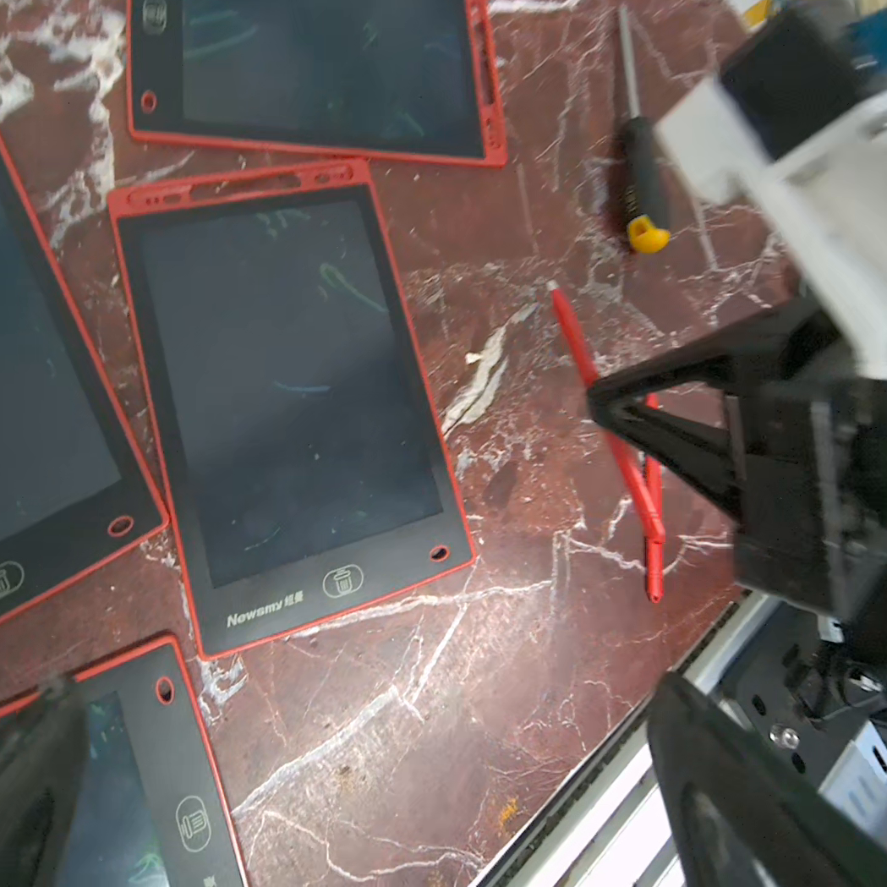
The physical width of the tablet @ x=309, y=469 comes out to 141 millimeters.
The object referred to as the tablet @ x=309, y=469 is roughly 226 millimeters long.
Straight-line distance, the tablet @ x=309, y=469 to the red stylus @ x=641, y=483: 193 millimeters.
